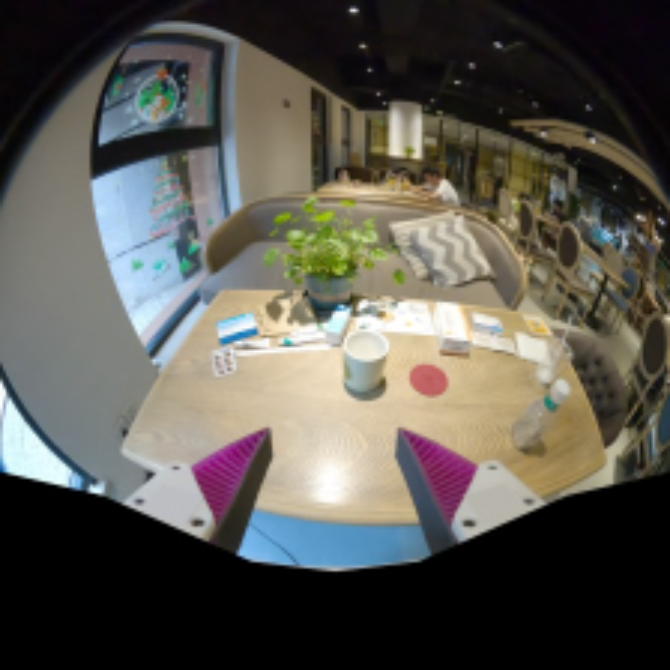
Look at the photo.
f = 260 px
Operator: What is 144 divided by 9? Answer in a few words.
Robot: It is 16.
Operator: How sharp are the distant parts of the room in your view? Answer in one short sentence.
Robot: The distant parts of the room look soft and lack fine detail.
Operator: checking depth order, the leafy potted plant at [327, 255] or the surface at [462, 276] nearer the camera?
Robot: leafy potted plant at [327, 255]
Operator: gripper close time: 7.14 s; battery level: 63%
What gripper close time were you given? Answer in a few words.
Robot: 7.14 s
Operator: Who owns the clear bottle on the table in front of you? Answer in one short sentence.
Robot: I can't tell from the photo who owns the bottle.
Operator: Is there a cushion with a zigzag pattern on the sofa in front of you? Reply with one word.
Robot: Yes
